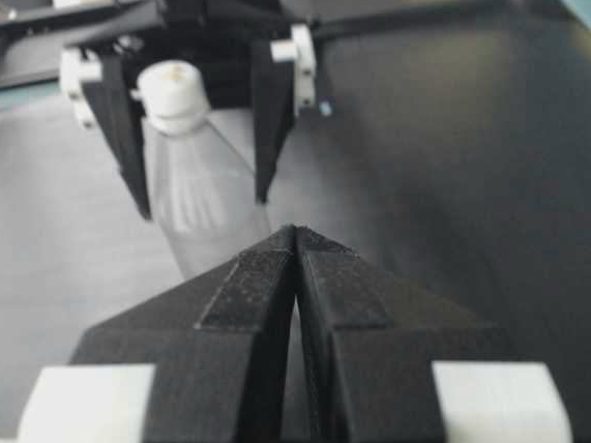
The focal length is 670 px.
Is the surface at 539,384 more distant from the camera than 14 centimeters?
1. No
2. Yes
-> 1.
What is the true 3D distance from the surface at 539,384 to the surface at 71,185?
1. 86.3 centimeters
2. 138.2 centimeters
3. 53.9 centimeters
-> 3.
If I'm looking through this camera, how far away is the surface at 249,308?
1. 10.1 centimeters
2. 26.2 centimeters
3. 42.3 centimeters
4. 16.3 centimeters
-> 1.
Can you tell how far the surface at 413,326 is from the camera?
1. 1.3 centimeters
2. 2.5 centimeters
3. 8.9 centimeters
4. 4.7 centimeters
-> 3.
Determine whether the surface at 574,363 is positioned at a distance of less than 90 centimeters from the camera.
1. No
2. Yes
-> 2.
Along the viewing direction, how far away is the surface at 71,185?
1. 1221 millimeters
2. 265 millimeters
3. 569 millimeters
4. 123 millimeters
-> 3.
